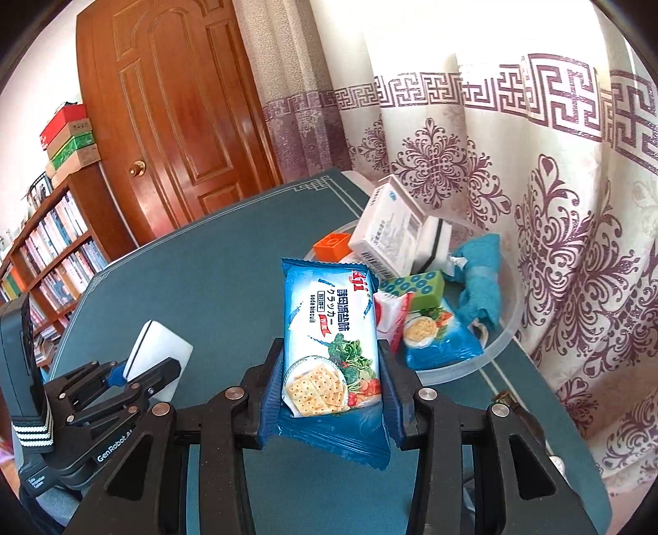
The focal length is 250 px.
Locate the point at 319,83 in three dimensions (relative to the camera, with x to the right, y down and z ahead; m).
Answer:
(-0.025, -0.464, 0.470)

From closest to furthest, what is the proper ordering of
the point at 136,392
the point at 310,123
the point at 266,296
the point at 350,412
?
the point at 350,412 < the point at 136,392 < the point at 266,296 < the point at 310,123

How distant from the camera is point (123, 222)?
0.888m

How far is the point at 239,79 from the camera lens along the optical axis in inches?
28.18

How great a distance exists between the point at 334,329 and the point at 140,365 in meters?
0.161

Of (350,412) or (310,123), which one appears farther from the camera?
(310,123)

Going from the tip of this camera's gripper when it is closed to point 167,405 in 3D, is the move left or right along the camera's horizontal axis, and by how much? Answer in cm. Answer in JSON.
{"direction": "left", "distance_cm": 5.5}

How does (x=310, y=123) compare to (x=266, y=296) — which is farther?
(x=310, y=123)

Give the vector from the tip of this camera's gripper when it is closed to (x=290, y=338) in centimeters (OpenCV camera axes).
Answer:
(-1.9, -1.0, -1.8)

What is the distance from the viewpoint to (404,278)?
0.213 meters

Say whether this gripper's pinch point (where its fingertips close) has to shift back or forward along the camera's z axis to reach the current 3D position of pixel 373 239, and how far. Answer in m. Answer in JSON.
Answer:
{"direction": "forward", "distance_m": 0.081}

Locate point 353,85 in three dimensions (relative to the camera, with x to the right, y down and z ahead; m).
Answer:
(0.045, -0.376, 0.388)

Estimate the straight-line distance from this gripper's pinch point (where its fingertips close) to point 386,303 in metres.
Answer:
0.067

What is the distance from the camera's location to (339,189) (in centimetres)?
48.2

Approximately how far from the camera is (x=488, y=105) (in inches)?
6.32

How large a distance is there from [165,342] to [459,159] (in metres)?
0.423

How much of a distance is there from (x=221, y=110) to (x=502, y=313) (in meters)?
1.084

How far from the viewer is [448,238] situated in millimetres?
229

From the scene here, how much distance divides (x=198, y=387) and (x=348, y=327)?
19.7 centimetres

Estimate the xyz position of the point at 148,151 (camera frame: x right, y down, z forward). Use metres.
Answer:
(-0.763, -0.535, 0.757)

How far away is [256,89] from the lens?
76.2 cm

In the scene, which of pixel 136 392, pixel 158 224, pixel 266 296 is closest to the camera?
pixel 136 392

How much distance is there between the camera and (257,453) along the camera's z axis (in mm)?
160

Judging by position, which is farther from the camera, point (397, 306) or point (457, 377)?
point (397, 306)

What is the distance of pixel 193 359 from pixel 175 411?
0.688 feet

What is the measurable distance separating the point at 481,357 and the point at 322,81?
627 mm

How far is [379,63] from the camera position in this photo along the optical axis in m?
0.242
